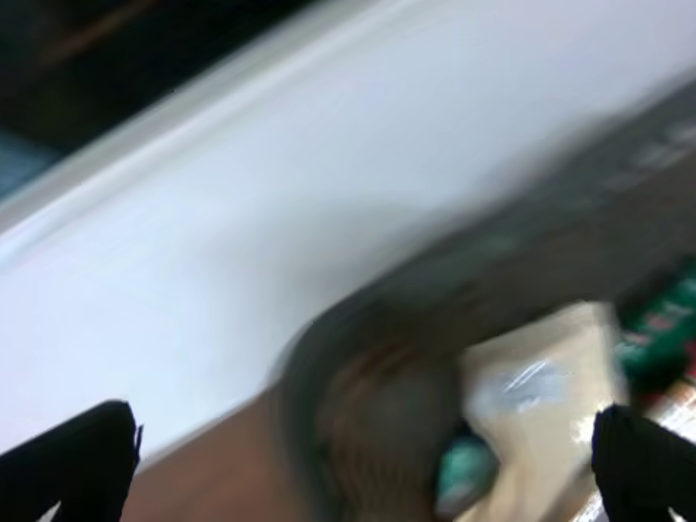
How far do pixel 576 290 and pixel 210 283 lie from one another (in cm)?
36.9

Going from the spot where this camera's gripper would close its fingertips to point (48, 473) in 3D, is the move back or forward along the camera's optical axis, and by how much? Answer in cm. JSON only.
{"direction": "back", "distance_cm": 2.2}

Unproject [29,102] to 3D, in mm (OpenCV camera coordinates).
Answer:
(-277, -138, 416)

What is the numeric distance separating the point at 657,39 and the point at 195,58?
1.559ft

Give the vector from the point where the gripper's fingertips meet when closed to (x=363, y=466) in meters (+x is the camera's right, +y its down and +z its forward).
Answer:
(0.009, 0.113, 0.240)

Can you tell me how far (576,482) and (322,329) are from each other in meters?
0.215

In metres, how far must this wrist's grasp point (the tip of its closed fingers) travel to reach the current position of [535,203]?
0.292

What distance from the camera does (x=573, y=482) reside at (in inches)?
13.19

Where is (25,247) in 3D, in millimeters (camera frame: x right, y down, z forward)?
(-280, -12, 415)

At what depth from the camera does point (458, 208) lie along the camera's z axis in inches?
21.92

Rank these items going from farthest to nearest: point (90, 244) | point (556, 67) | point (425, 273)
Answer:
point (556, 67)
point (90, 244)
point (425, 273)

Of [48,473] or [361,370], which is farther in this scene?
[361,370]

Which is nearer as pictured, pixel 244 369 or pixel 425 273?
pixel 425 273

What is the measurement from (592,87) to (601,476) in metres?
0.522

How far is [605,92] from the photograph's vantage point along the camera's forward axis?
51.5 cm

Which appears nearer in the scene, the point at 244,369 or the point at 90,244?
the point at 90,244

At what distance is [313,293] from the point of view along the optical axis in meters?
0.571

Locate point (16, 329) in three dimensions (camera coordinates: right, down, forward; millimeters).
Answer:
(-323, 67, 466)

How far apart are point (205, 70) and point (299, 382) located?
0.904 feet

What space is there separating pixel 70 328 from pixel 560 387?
46.6 centimetres

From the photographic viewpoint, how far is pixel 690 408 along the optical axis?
0.329 metres

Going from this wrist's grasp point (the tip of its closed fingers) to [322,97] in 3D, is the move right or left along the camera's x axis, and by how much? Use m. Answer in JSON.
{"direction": "left", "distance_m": 0.024}

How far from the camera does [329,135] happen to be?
437 mm

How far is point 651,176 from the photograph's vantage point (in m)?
0.375

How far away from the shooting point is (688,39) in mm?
504

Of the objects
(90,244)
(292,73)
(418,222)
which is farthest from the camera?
(418,222)

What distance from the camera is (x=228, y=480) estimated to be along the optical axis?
0.604m
